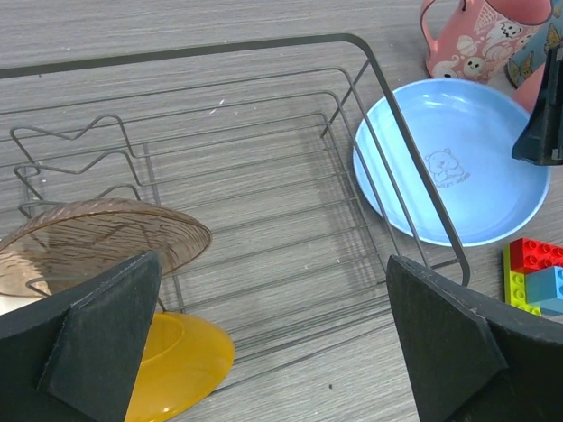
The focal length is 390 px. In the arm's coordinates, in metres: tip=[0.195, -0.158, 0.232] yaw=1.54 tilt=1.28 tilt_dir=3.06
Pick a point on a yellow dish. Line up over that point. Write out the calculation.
Yellow dish: pixel (189, 352)
Spot straight below the gripper: (230, 333)
Offset right in the picture ≈ -0.031 m
Offset up in the picture ≈ -0.024 m
Picture right, in the arm's axes = (cos(yaw), sin(yaw)) = (cos(1.54), sin(1.54)) = (0.031, 1.000)
Picture up, in the arm's axes = (-sin(yaw), cos(yaw)) = (-1.000, 0.031)
Move = offset right × picture right + offset up × picture up = -0.031 × (0.031, 1.000) + (-0.024) × (-1.000, 0.031) = (0.023, -0.032) m
New position = tip + move = (0.195, -0.158) + (0.023, -0.032) = (0.218, -0.190) m
Length of the move = √(0.023² + (-0.032)²) = 0.039 m
Lined up already (within 0.02 m)? 0.039 ≥ 0.02, so no
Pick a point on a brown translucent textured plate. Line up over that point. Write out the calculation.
Brown translucent textured plate: pixel (80, 238)
Spot straight below the gripper: (230, 333)
Offset right in the picture ≈ -0.102 m
Offset up in the picture ≈ 0.040 m
Picture right, in the arm's axes = (cos(yaw), sin(yaw)) = (cos(1.54), sin(1.54)) = (0.031, 1.000)
Picture up, in the arm's axes = (-sin(yaw), cos(yaw)) = (-1.000, 0.031)
Move = offset right × picture right + offset up × picture up = -0.102 × (0.031, 1.000) + 0.040 × (-1.000, 0.031) = (-0.043, -0.101) m
New position = tip + move = (0.195, -0.158) + (-0.043, -0.101) = (0.152, -0.259) m
Length of the move = √((-0.043)² + (-0.101)²) = 0.110 m
Lined up already (within 0.02 m)? 0.110 ≥ 0.02, so no
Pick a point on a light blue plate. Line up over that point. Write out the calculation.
Light blue plate: pixel (466, 121)
Spot straight below the gripper: (230, 333)
Offset right in the picture ≈ 0.271 m
Offset up in the picture ≈ 0.251 m
Picture right, in the arm's axes = (cos(yaw), sin(yaw)) = (cos(1.54), sin(1.54)) = (0.031, 1.000)
Picture up, in the arm's axes = (-sin(yaw), cos(yaw)) = (-1.000, 0.031)
Move = offset right × picture right + offset up × picture up = 0.271 × (0.031, 1.000) + 0.251 × (-1.000, 0.031) = (-0.243, 0.279) m
New position = tip + move = (0.195, -0.158) + (-0.243, 0.279) = (-0.048, 0.121) m
Length of the move = √((-0.243)² + 0.279²) = 0.370 m
Lined up already (within 0.02 m)? 0.370 ≥ 0.02, so no
